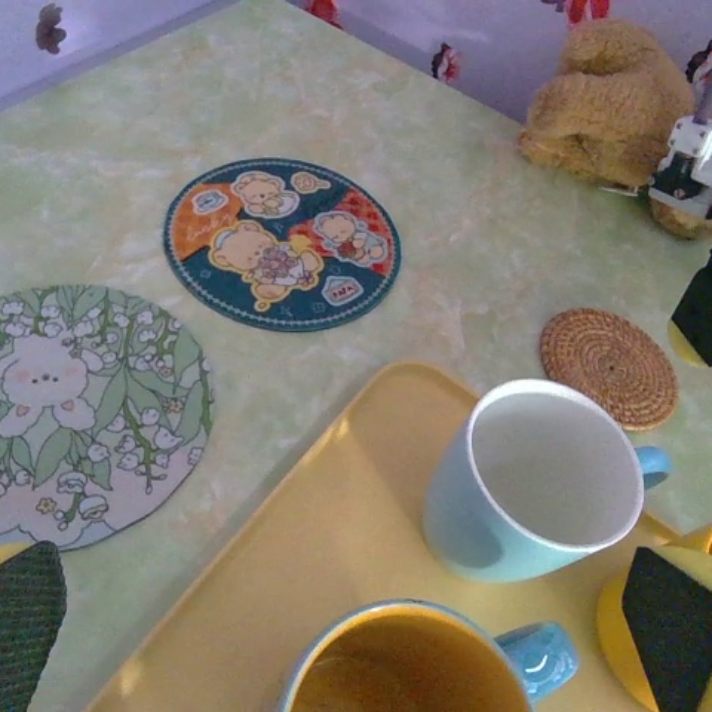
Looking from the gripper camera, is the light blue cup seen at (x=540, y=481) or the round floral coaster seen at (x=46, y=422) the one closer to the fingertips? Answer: light blue cup
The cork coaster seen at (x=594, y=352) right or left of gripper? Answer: right
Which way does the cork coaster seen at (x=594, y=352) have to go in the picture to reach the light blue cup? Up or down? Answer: down
